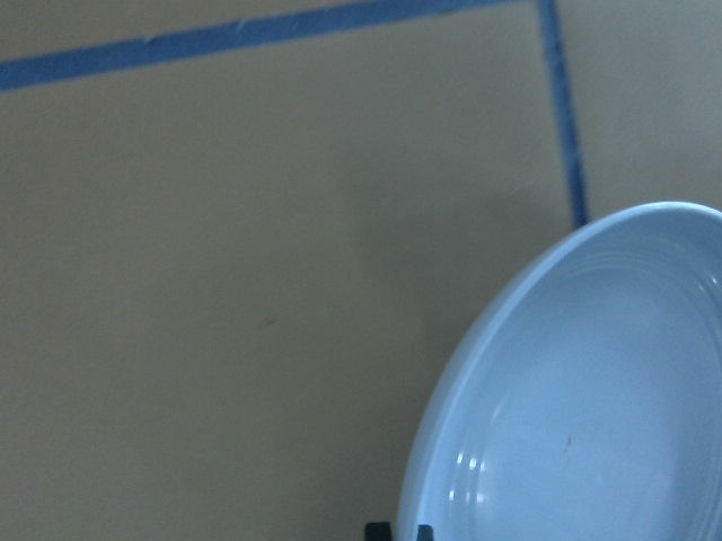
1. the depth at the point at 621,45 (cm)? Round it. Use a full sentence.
The estimated depth of the point at 621,45 from the camera is 25 cm.
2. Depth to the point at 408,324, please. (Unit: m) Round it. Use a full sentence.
The range from the camera to the point at 408,324 is 0.23 m.
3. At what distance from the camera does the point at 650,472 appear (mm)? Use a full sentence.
From the viewpoint of this photo, the point at 650,472 is 212 mm away.
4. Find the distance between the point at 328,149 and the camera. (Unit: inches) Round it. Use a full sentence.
The point at 328,149 lies at roughly 9 in from the camera.
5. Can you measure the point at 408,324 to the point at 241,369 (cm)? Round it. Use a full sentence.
The estimated distance from the point at 241,369 to the point at 408,324 is 7 cm.
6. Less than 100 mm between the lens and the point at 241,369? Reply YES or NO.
NO.
